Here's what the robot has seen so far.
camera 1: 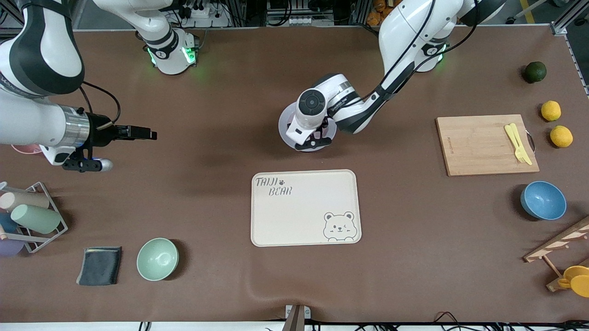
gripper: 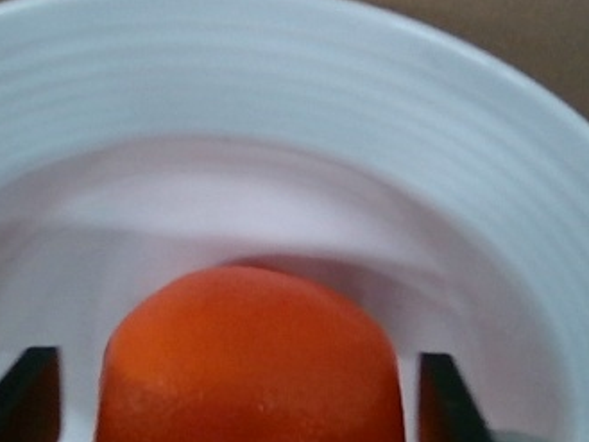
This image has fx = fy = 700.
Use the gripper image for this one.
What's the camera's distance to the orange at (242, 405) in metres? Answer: The depth of the orange at (242, 405) is 0.123 metres.
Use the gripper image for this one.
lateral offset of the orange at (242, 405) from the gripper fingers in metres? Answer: In the left-right direction, the orange at (242, 405) is displaced from the claw by 0.003 metres to the right.
